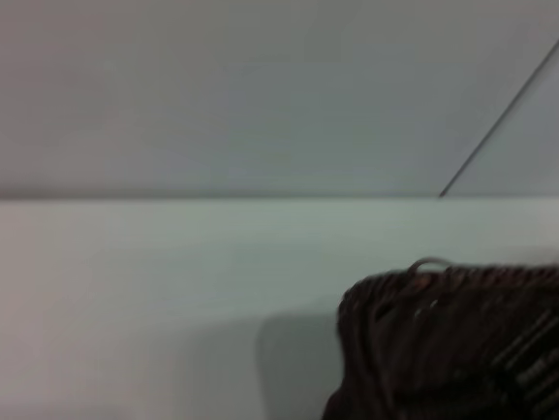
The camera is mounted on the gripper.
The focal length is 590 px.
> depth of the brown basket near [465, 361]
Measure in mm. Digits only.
396
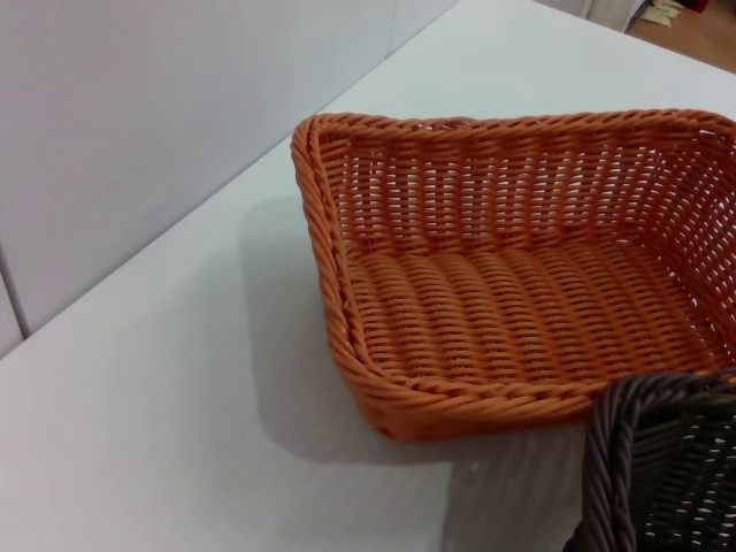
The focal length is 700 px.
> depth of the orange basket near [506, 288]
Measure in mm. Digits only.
440
